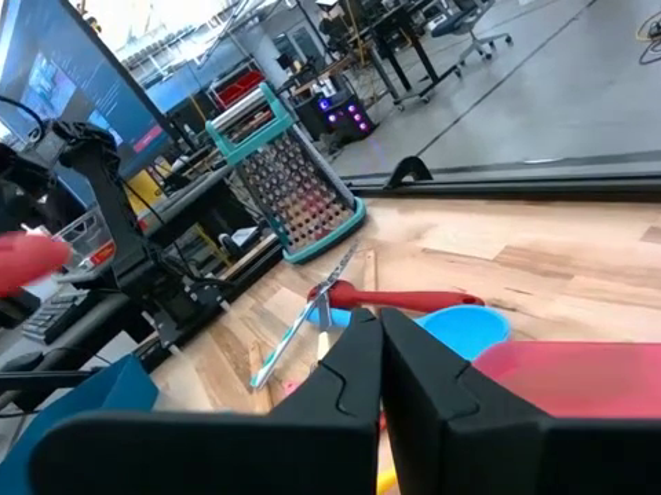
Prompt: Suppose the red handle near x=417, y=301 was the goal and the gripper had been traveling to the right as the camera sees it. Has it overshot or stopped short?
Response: stopped short

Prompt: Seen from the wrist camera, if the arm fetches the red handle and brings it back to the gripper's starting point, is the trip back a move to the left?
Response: yes

